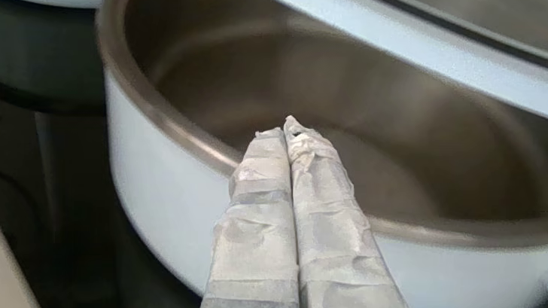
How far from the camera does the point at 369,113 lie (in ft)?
1.28

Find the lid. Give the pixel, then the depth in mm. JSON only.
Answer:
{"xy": [442, 59], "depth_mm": 135}

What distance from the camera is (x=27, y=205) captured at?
286 millimetres

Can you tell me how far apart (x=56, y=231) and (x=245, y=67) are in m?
0.20

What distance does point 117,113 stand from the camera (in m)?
0.24

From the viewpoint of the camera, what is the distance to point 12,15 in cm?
44.8

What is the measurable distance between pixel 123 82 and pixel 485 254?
168 millimetres

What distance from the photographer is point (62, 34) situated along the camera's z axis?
0.44 meters

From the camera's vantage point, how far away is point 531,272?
209 millimetres

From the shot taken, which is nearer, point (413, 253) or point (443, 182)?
point (413, 253)

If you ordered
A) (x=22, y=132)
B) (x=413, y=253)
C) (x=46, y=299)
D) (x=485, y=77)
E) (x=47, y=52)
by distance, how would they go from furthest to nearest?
1. (x=47, y=52)
2. (x=22, y=132)
3. (x=46, y=299)
4. (x=413, y=253)
5. (x=485, y=77)

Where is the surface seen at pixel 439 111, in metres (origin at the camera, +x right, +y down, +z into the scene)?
(0.121, -0.031, 0.362)

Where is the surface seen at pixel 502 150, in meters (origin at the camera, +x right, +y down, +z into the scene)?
(0.147, -0.002, 0.321)

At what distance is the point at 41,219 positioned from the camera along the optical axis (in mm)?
281

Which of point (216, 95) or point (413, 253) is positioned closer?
point (413, 253)

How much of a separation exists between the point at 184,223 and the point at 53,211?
110 mm

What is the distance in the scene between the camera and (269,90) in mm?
398

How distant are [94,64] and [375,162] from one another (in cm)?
24.6
